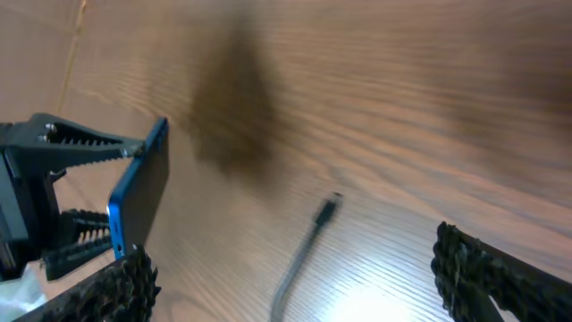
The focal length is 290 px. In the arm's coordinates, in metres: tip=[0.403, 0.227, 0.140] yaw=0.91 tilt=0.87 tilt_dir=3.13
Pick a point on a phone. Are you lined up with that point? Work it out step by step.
Phone: at (139, 188)
Going straight down, the gripper lands at: (400, 245)
Offset right in the picture ≈ -0.162 m
Offset up in the picture ≈ 0.040 m
Picture right, in the arm's axes = (cos(yaw), sin(yaw)) = (cos(0.91), sin(0.91)) = (0.614, 0.790)
Picture up, in the arm's axes = (-sin(yaw), cos(yaw)) = (-0.790, 0.614)
Move = offset right × picture right + offset up × picture up = -0.162 × (0.614, 0.790) + 0.040 × (-0.790, 0.614) = (-0.131, -0.103) m
New position = tip + move = (0.403, 0.227) + (-0.131, -0.103) = (0.272, 0.124) m
Distance to move = √((-0.131)² + (-0.103)²) = 0.167 m
Lined up (within 0.02 m)? 0.167 ≥ 0.02, so no
